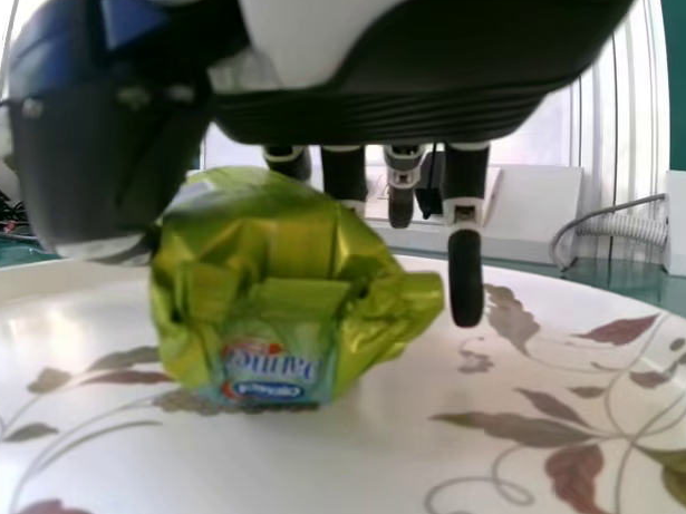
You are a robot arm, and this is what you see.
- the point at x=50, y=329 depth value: 0.135 metres
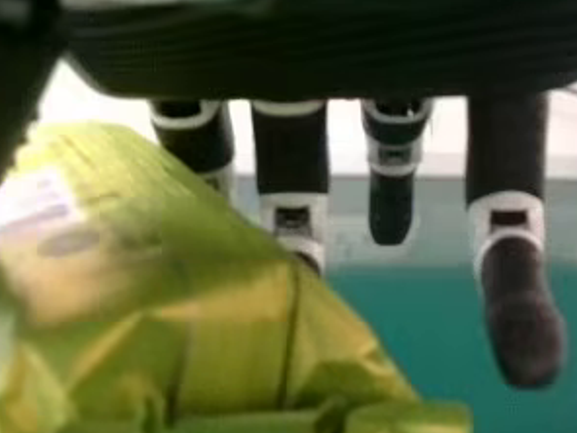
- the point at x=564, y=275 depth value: 0.361 metres
